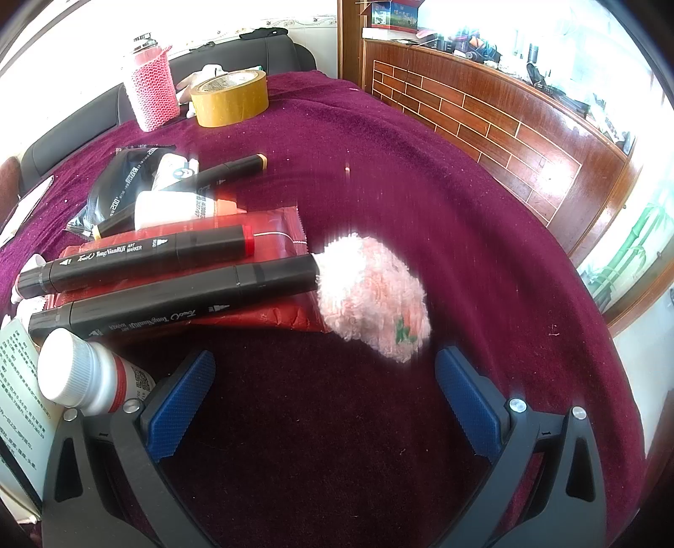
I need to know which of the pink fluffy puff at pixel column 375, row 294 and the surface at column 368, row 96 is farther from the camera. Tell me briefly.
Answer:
The more distant is the surface at column 368, row 96.
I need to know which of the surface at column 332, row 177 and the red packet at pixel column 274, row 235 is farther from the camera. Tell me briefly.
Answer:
The more distant is the surface at column 332, row 177.
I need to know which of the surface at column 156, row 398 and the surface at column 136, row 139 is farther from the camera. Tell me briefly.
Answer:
The more distant is the surface at column 136, row 139.
